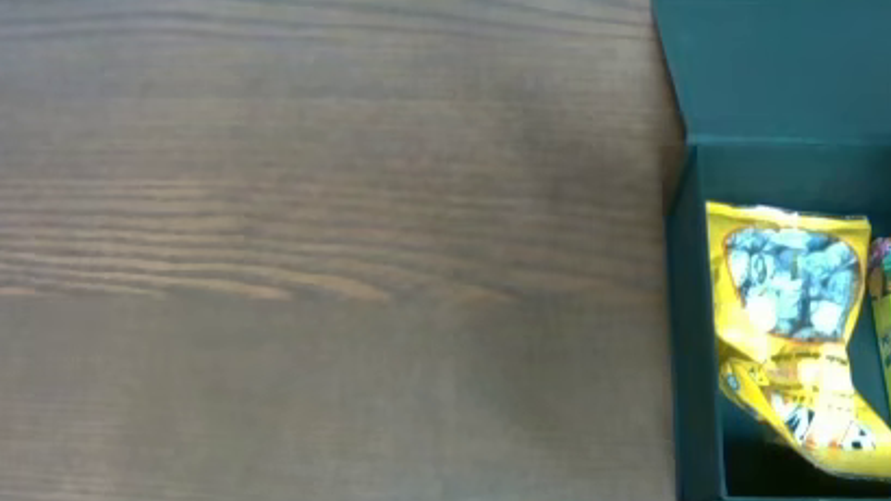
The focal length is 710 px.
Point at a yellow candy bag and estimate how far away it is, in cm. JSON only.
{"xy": [787, 255], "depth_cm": 38.5}
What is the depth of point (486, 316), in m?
0.415
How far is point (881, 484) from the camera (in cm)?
36.4
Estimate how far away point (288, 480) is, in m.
0.388
